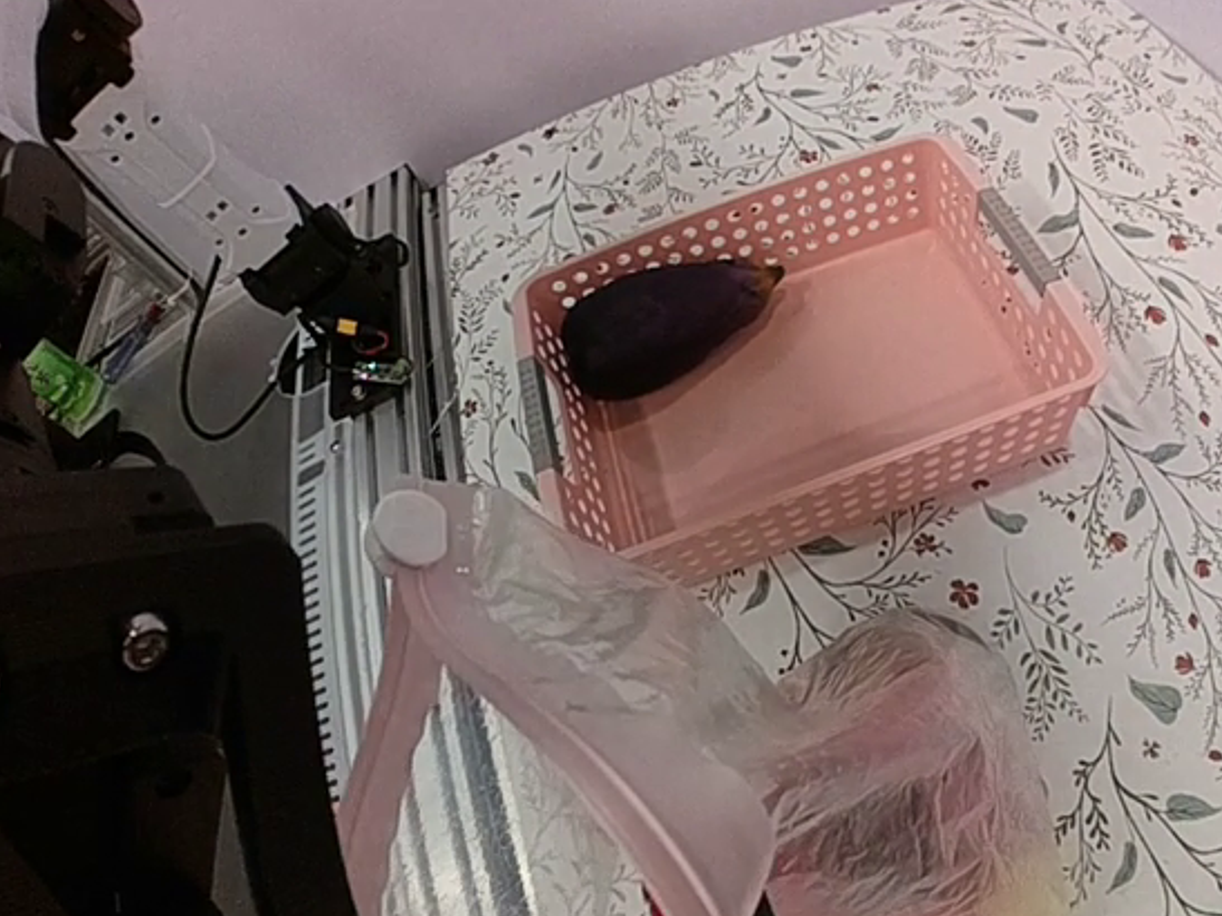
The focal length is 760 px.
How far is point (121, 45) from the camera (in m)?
0.273
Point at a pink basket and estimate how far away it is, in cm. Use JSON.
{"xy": [1044, 318], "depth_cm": 37.6}
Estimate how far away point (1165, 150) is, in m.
0.478
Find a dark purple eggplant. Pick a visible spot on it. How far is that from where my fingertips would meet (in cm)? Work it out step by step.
Where the fingertips would meet: at (719, 900), depth ~ 9.3 cm
Dark purple eggplant: at (655, 322), depth ~ 43.9 cm
Forward = object depth - fingertip depth = 43.9 - 9.3 = 34.6 cm
Right of the fingertips ~ -3.3 cm
Down from the fingertips ~ -16.3 cm
Total distance = sqrt(forward**2 + right**2 + down**2) = sqrt(34.6**2 + (-3.3)**2 + (-16.3)**2) = 38.4 cm
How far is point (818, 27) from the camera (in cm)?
64.1
